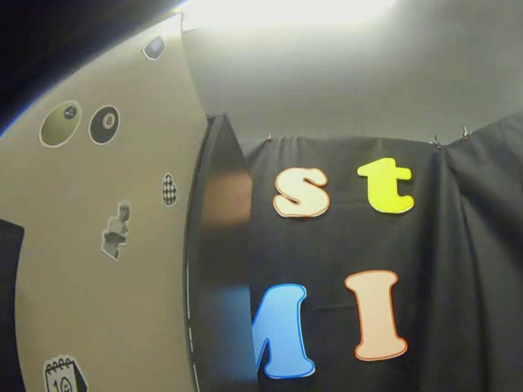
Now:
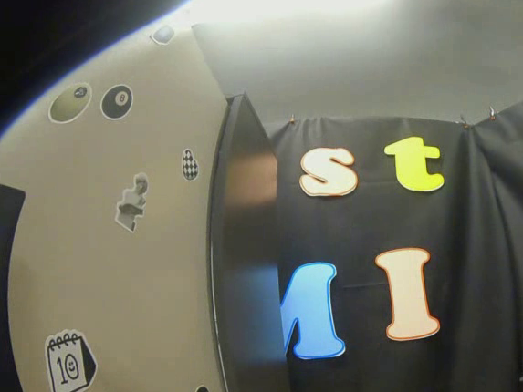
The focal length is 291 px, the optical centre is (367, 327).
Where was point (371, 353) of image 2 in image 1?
[339, 373]
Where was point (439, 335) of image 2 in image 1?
[406, 355]
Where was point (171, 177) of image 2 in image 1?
[151, 203]
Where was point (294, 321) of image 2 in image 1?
[265, 341]
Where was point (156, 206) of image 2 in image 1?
[137, 233]
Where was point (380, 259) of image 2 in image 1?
[349, 281]
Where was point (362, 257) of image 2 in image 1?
[332, 279]
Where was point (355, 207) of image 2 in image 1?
[326, 228]
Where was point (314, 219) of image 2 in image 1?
[286, 240]
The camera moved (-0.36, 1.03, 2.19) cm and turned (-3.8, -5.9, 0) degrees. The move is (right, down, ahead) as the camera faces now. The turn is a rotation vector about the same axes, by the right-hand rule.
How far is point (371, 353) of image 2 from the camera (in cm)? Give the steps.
In image 1: (339, 373)
Lens distortion: too large to triangulate
Depth ≈ 84.2 cm
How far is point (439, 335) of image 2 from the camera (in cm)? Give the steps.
In image 1: (406, 355)
Lens distortion: small
Corrected for the turn = (406, 355) rotated by (3.8, 5.9, 0) degrees = (437, 336)
Shift in x = 437 - 439 = -2 px, too small to triangulate
Depth ≈ 85.9 cm
